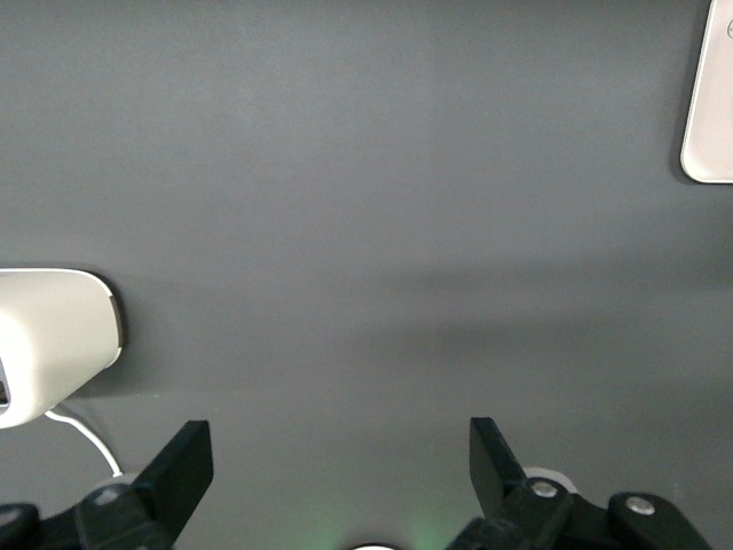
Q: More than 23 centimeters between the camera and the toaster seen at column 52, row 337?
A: Yes.
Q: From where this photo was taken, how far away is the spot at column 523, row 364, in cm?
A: Around 59.4 centimeters.
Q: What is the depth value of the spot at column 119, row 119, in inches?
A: Around 20.1 inches.
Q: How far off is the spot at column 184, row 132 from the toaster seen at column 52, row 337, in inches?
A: Around 10.4 inches.
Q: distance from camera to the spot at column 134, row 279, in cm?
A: Around 56.1 centimeters.
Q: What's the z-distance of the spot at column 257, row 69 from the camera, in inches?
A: Around 19.6 inches.
